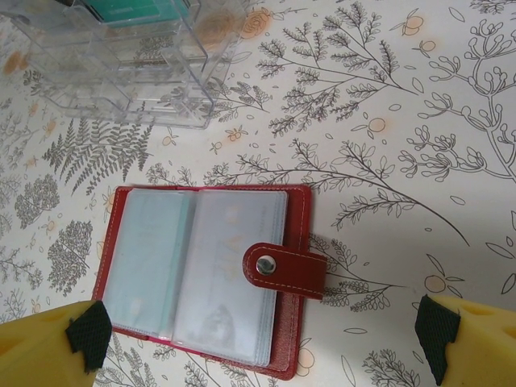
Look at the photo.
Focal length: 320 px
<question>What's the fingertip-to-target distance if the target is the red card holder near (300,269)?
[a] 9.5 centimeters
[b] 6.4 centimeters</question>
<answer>[b] 6.4 centimeters</answer>
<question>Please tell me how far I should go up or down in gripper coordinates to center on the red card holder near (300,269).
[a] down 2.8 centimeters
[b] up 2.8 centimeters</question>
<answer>[a] down 2.8 centimeters</answer>
